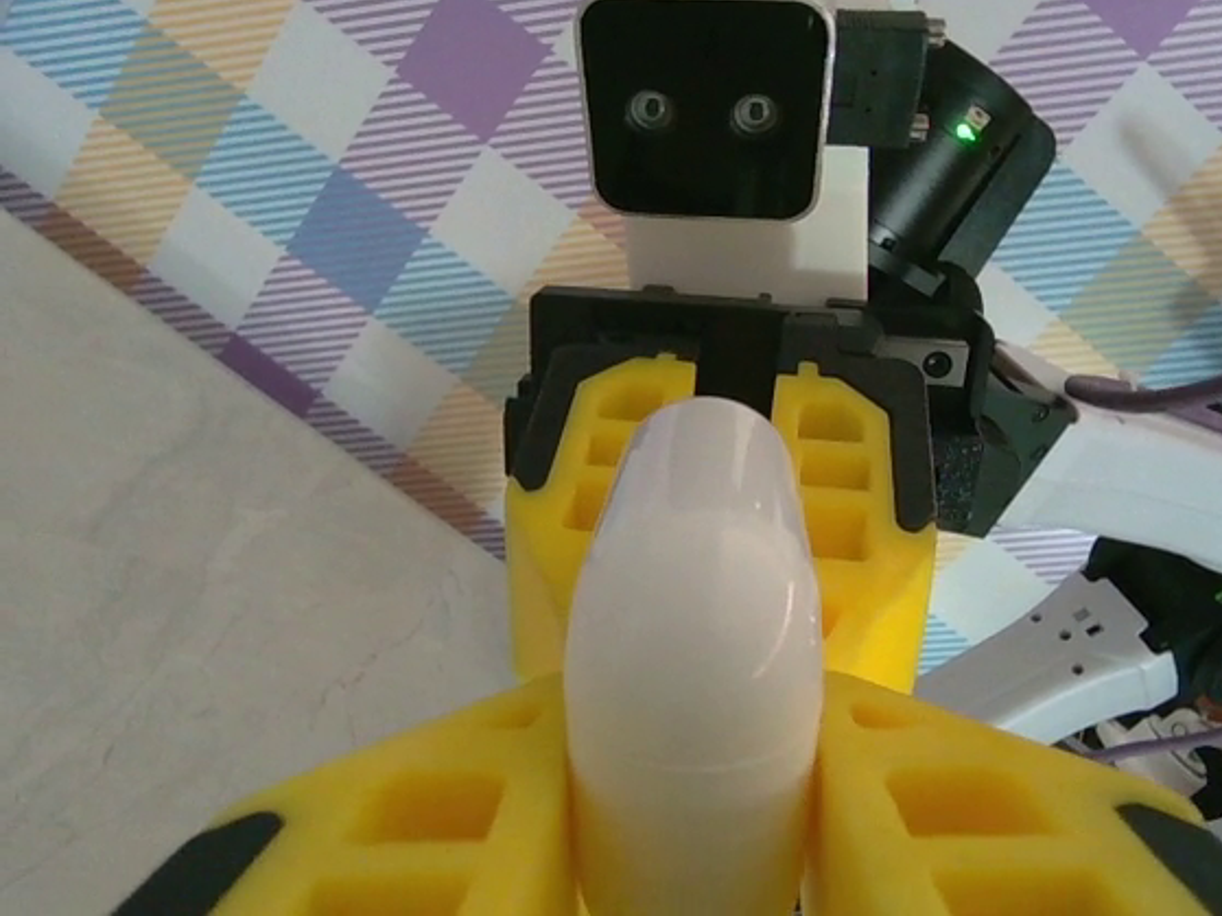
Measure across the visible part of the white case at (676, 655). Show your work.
True size ≈ 2.0 cm
Endpoints: (565, 655), (823, 655)
Size in the image = 823 - 565 = 258 px
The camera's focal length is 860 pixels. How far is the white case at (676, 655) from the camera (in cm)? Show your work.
Depth = focal length * true size / size in the image = 860 * 2.0 / 258 = 6.7 cm
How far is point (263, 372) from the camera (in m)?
0.742
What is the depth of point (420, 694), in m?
0.534
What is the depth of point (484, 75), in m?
0.657
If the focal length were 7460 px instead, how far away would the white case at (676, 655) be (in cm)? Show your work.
Depth = focal length * true size / size in the image = 7460 * 2.0 / 258 = 57.8 cm
